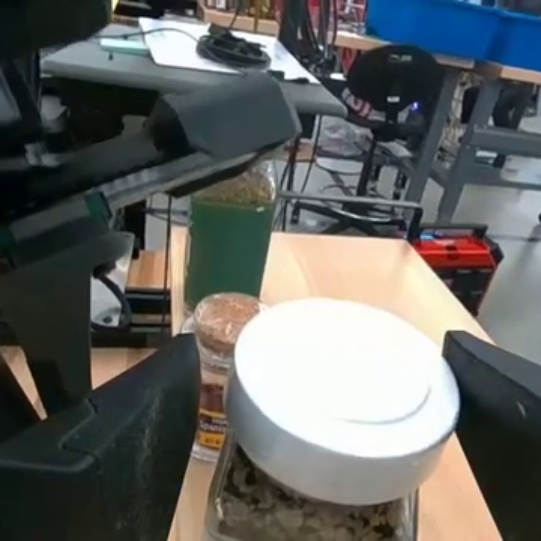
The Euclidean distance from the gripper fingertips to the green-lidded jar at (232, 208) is 14cm.
